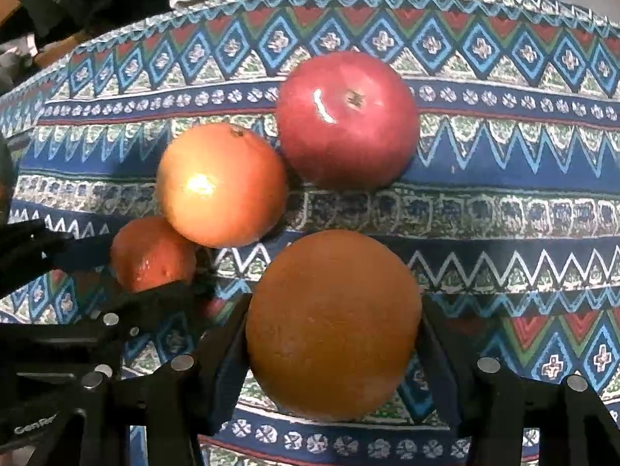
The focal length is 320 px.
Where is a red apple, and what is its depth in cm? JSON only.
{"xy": [346, 114], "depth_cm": 12.9}
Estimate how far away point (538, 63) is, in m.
0.175
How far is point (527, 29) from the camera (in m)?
0.176
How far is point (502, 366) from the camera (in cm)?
7.1
